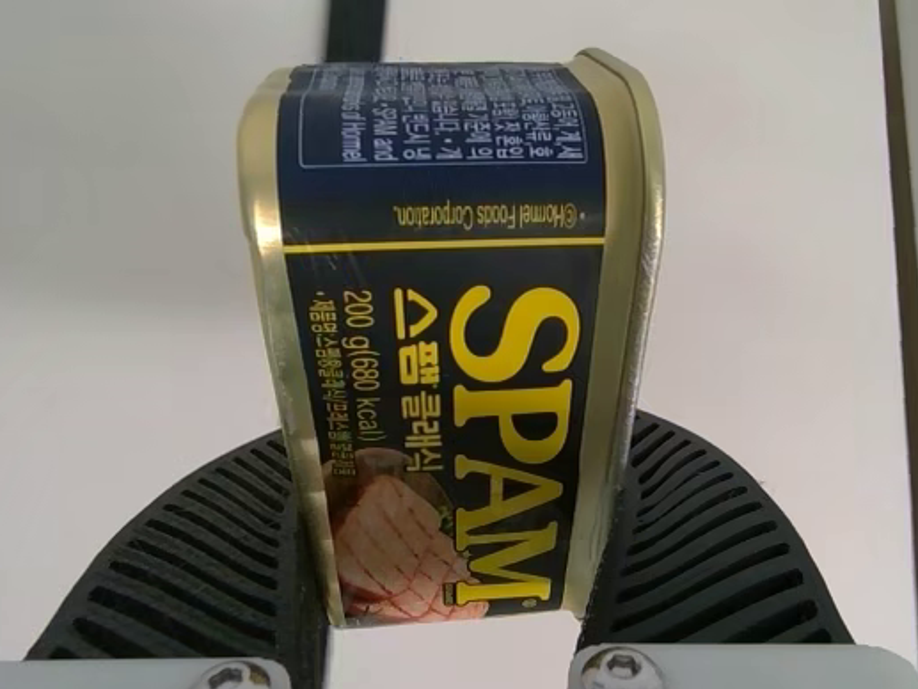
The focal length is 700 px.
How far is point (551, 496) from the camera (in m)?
0.099
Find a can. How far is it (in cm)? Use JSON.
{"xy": [451, 338], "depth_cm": 8.3}
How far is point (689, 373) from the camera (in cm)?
32.5
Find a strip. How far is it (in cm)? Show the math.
Pixel: (357, 31)
Endpoints: (325, 31), (384, 31)
Size in pixels = 384 - 325 = 59 px
Actual size ≈ 2.4 cm
Distance from the camera = focal length · actual size / size in pixels = 700 · 2.4 / 59 = 28.5 cm
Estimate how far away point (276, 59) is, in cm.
27.1
